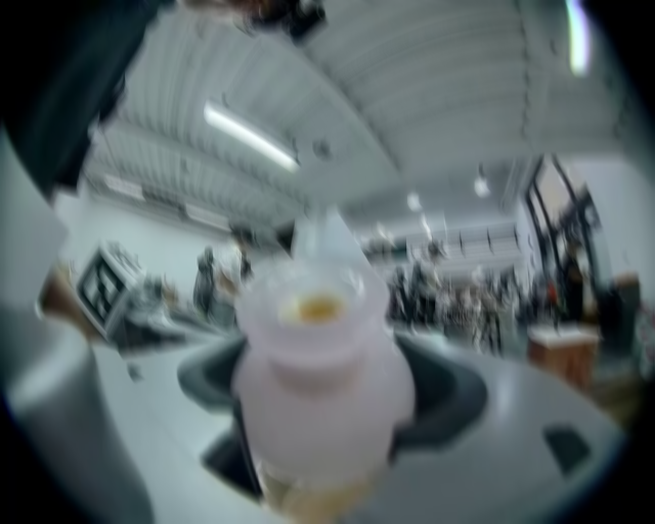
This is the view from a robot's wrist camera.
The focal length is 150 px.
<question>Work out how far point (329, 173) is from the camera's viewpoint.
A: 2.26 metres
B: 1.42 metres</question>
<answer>A</answer>
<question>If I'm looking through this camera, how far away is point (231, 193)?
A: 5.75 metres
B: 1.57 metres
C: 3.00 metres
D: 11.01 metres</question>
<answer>C</answer>
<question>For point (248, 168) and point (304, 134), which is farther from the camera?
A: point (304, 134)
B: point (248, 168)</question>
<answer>B</answer>
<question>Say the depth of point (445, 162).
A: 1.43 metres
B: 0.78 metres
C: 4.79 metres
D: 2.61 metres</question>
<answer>A</answer>
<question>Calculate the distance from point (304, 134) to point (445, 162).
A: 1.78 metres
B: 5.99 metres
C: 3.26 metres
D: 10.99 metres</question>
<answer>A</answer>
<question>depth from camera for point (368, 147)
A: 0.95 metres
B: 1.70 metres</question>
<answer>B</answer>
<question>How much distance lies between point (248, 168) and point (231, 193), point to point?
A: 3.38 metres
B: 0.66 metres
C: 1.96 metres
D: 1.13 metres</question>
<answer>D</answer>
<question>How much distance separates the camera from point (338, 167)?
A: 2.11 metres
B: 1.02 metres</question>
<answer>A</answer>
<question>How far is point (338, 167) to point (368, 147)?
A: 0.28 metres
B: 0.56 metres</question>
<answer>B</answer>
